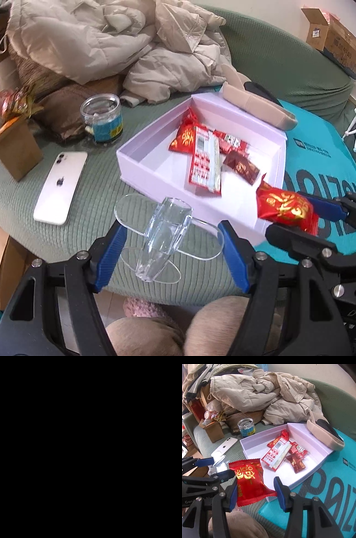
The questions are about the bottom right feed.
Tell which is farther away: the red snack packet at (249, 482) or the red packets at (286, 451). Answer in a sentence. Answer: Ranking the red snack packet at (249, 482) and the red packets at (286, 451) by depth, the farther comes out as the red packets.
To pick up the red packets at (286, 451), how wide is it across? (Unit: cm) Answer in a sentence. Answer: The red packets at (286, 451) is approximately 5.3 centimetres in width.
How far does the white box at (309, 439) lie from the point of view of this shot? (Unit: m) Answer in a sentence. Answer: The white box at (309, 439) sits 0.251 metres from the camera.
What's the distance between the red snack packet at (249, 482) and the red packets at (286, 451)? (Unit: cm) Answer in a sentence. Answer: The distance of the red snack packet at (249, 482) from the red packets at (286, 451) is about 21.2 centimetres.
